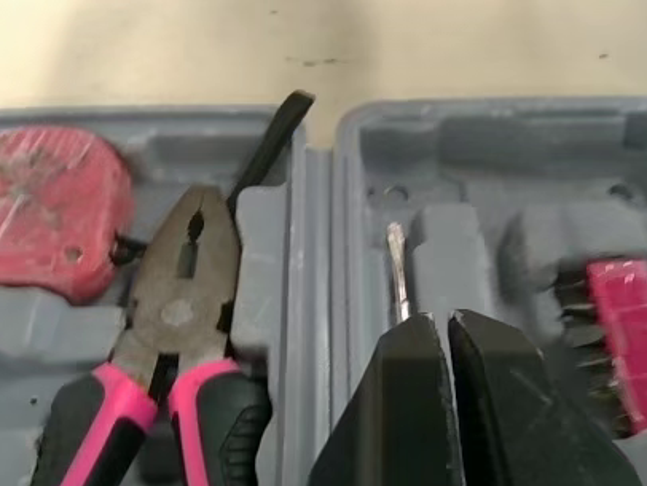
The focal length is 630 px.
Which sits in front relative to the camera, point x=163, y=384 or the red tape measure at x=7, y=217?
point x=163, y=384
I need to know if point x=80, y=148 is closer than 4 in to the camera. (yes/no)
no
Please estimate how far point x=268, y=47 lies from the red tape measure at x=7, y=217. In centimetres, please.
around 11.5 cm
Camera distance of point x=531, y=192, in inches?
around 7.2 in
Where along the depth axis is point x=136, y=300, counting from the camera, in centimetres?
around 16.1 cm
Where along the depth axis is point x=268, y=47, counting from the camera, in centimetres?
around 24.4 cm
